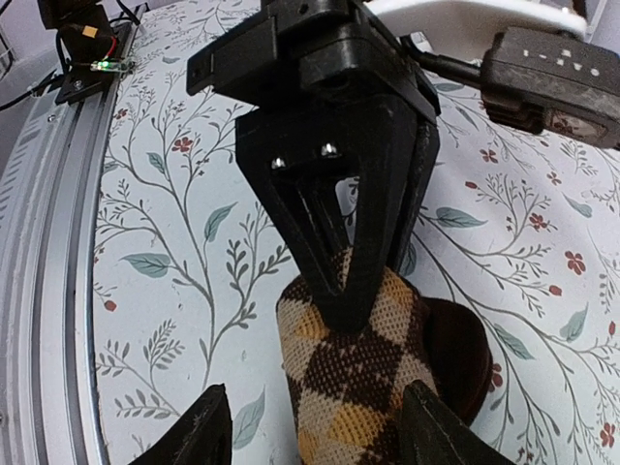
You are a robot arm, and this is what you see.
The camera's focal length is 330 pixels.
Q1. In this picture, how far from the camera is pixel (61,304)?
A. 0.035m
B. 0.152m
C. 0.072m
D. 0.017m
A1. B.

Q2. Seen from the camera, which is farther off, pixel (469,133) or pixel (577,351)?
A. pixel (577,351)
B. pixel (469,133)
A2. B.

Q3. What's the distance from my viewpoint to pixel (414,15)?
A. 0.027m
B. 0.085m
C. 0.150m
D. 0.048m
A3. B.

